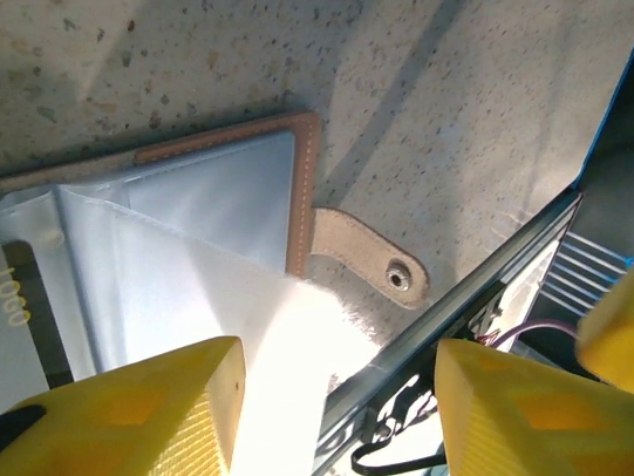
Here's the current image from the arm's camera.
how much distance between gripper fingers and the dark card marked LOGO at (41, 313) 2.6 inches
